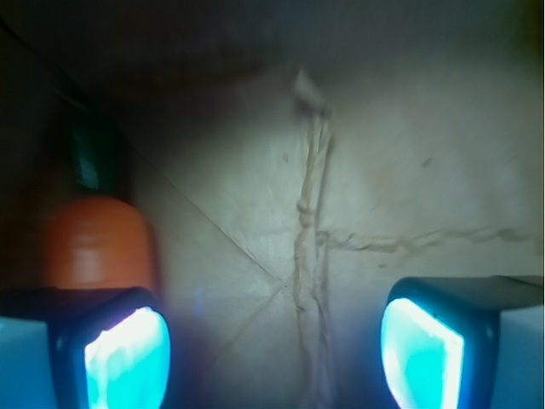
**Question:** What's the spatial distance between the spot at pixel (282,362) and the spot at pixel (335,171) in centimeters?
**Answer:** I get 6.6 cm.

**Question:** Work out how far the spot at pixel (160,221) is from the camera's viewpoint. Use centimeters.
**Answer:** 10.5 cm, roughly.

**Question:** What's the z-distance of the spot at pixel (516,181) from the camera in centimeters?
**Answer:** About 9.0 cm from the camera.

